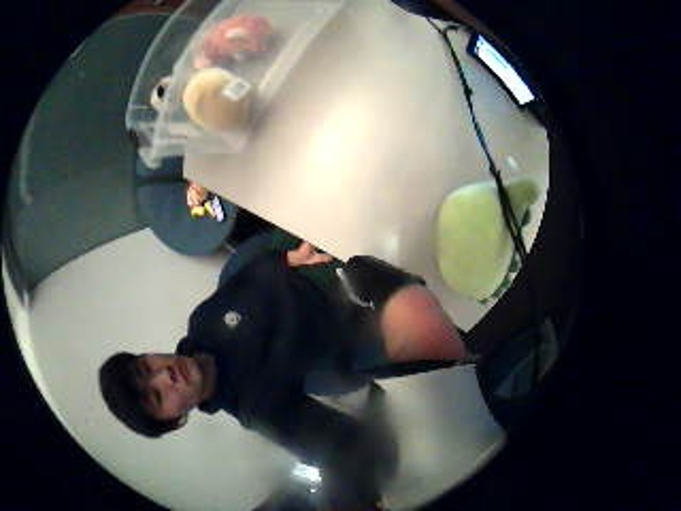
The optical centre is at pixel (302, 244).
Question: Is the camera closer to the spot at (x=207, y=207) than to the spot at (x=230, y=120)?
a: Yes b: No
Answer: b

Question: In this image, which is closer: the spot at (x=284, y=184) or the spot at (x=375, y=103)?
a: the spot at (x=284, y=184) b: the spot at (x=375, y=103)
Answer: b

Question: Can you measure the spot at (x=311, y=152) to the spot at (x=416, y=265)?
a: 33 centimeters b: 47 centimeters c: 24 centimeters
Answer: c

Question: distance between the spot at (x=375, y=103) and the spot at (x=198, y=147)?
a: 6 centimeters b: 13 centimeters c: 27 centimeters d: 56 centimeters
Answer: c

Question: Could you estimate how far the spot at (x=311, y=152) is from the camera?
a: 23 centimeters b: 16 centimeters
Answer: a

